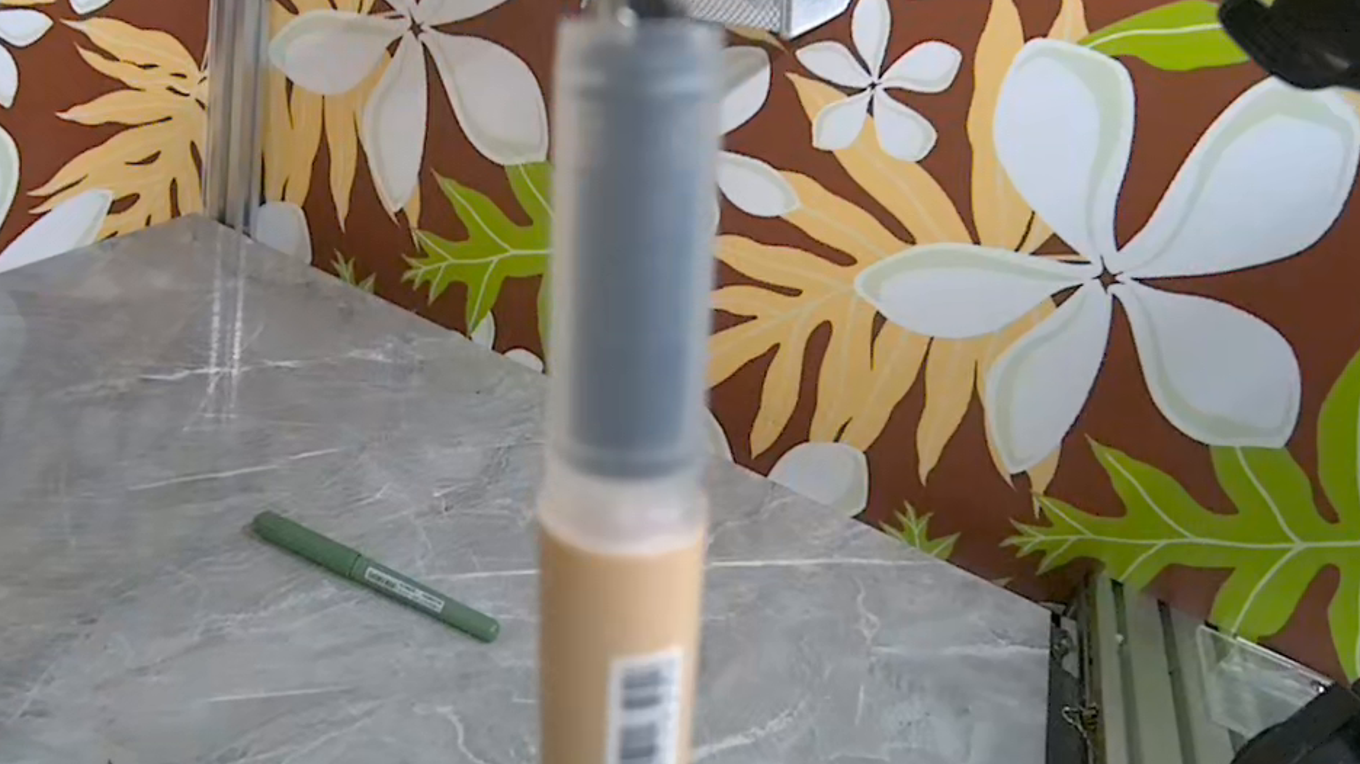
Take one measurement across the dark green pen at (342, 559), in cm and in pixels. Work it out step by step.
Physical span ≈ 14.1 cm
Opposite edges: (253, 518), (498, 633)
Span in pixels = √((498 − 253)² + (633 − 518)²) = 271 px
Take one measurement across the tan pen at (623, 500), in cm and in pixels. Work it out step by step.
Physical span ≈ 1.0 cm
Opposite edges: (540, 498), (705, 503)
Span in pixels = √((705 − 540)² + (503 − 498)²) = 165 px
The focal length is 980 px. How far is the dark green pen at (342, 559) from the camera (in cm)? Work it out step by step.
Distance from the camera = focal length × physical span / span in pixels = 980 × 14.1 / 271 = 51.0 cm
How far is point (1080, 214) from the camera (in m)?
0.59
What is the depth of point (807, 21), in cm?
51.5
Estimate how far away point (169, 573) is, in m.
0.48
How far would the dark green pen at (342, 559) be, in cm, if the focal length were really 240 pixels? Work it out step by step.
Distance from the camera = focal length × physical span / span in pixels = 240 × 14.1 / 271 = 12.5 cm
